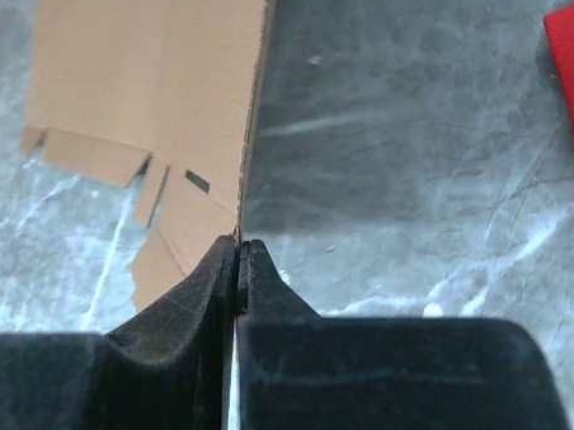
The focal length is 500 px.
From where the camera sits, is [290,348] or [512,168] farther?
[512,168]

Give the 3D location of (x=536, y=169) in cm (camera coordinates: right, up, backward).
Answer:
(9.8, 1.8, -20.1)

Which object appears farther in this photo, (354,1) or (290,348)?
(354,1)

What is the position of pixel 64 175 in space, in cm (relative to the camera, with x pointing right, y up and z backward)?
(-16.9, 3.0, -36.8)

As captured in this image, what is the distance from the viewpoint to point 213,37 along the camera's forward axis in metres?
0.272

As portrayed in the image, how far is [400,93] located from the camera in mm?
227

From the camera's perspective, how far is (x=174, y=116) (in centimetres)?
29.9

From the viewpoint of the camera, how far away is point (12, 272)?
16.31 inches

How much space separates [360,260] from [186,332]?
0.558ft

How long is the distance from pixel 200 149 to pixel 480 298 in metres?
0.164

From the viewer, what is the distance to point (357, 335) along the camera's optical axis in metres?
0.035

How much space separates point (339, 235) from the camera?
24.8cm

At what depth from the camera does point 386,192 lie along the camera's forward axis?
234 millimetres

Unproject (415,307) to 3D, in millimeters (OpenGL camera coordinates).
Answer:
(58, -41, -230)

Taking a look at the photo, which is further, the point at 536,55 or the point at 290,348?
the point at 536,55

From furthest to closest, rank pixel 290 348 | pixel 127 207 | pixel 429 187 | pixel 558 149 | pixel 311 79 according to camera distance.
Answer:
1. pixel 127 207
2. pixel 311 79
3. pixel 429 187
4. pixel 558 149
5. pixel 290 348

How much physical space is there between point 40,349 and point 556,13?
0.204 meters

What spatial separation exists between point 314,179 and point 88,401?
222 mm

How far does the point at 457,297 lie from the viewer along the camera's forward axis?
0.220m

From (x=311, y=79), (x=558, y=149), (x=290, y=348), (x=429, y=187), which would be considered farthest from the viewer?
(x=311, y=79)

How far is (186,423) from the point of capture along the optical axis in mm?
57

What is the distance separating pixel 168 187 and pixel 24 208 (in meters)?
0.171

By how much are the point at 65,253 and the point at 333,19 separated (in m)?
0.262
